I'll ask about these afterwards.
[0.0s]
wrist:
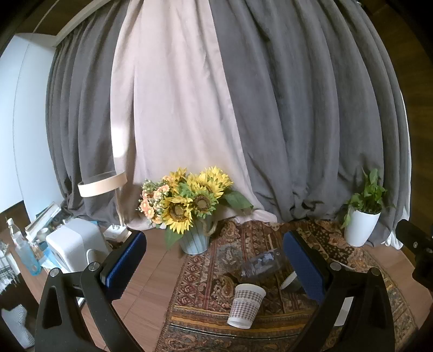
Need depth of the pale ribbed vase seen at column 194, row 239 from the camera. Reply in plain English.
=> The camera sees the pale ribbed vase seen at column 194, row 239 at a depth of 19.3 inches.
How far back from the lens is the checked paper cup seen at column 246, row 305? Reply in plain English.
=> Judging by eye, the checked paper cup seen at column 246, row 305 is 10.6 inches from the camera.
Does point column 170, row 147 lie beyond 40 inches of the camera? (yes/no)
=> No
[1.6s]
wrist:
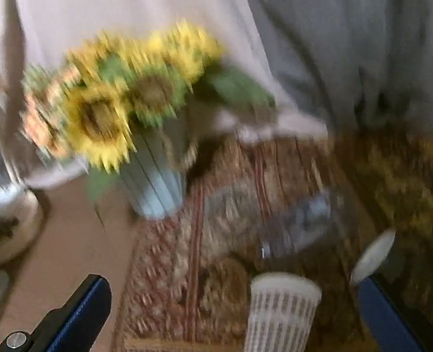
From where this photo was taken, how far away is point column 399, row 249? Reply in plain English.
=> The estimated depth of point column 399, row 249 from the camera is 11.0 inches.
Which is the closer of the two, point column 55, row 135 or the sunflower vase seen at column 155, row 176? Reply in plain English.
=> Point column 55, row 135 and the sunflower vase seen at column 155, row 176 differ in depth, and the closer of them is point column 55, row 135.
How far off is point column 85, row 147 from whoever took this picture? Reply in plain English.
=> Point column 85, row 147 is at a depth of 12.1 inches.
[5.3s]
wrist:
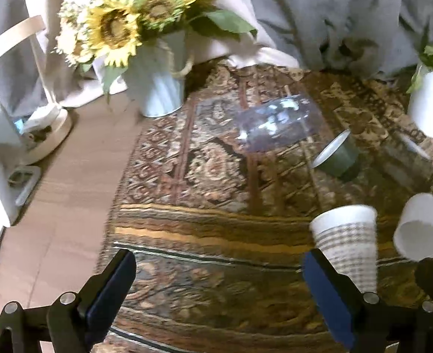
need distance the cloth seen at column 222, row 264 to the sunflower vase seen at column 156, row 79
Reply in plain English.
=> As the crow flies, the cloth seen at column 222, row 264 to the sunflower vase seen at column 156, row 79 is 12.3 inches.
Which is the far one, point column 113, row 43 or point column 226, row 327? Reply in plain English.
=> Between point column 113, row 43 and point column 226, row 327, the greater distance from the camera belongs to point column 113, row 43.
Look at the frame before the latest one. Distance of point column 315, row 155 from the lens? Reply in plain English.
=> Point column 315, row 155 sits 21.3 inches from the camera.
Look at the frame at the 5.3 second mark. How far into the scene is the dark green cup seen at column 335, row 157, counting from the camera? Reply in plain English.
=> Measured from the camera, the dark green cup seen at column 335, row 157 is 10.1 inches away.
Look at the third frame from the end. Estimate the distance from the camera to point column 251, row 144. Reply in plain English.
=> Looking through the camera, point column 251, row 144 is about 21.7 inches away.
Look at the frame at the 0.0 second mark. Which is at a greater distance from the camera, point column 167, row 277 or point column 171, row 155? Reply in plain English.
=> For point column 167, row 277 versus point column 171, row 155, the deeper object is point column 171, row 155.
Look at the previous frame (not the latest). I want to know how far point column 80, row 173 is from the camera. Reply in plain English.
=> The distance from the camera to point column 80, row 173 is 24.0 inches.
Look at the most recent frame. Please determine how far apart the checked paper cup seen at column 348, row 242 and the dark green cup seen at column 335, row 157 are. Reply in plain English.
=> distance from the checked paper cup seen at column 348, row 242 to the dark green cup seen at column 335, row 157 is roughly 4.7 inches
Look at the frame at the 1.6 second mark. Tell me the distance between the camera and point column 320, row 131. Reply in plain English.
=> From the lens, point column 320, row 131 is about 21.5 inches away.
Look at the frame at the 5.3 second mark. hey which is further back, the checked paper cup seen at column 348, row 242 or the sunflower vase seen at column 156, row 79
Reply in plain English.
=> Ranking the checked paper cup seen at column 348, row 242 and the sunflower vase seen at column 156, row 79 by depth, the farther comes out as the sunflower vase.
